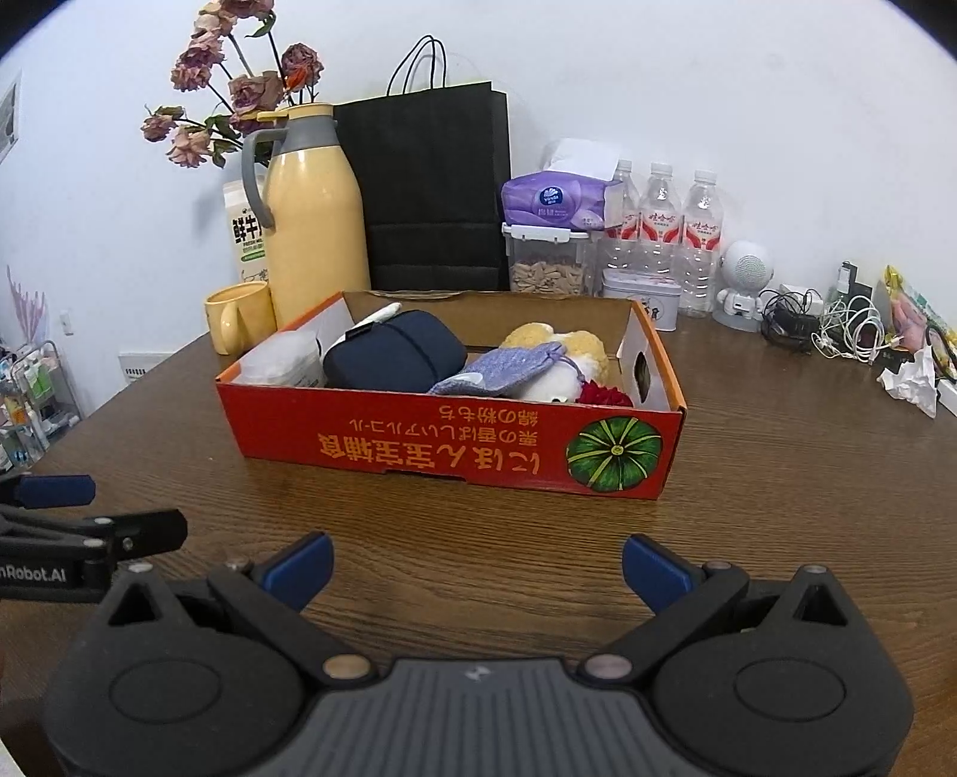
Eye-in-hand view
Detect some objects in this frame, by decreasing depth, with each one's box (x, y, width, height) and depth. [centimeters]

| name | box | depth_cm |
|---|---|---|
| clear plastic bottle | [598, 160, 42, 109] | 58.5 |
| clear food container | [502, 224, 100, 71] | 54.8 |
| clear plastic bottle | [639, 163, 42, 111] | 54.6 |
| black paper bag | [335, 82, 176, 208] | 52.9 |
| clear plastic bottle | [679, 170, 45, 147] | 52.8 |
| yellow mug | [205, 281, 72, 75] | 50.1 |
| crumpled white tissue | [542, 138, 79, 43] | 50.0 |
| purple tissue pack | [502, 170, 122, 61] | 48.8 |
| yellow thermos jug | [242, 103, 128, 225] | 46.3 |
| dark blue case | [324, 310, 143, 83] | 33.9 |
| yellow plush toy | [501, 323, 108, 79] | 32.9 |
| red cardboard box | [217, 292, 469, 207] | 26.5 |

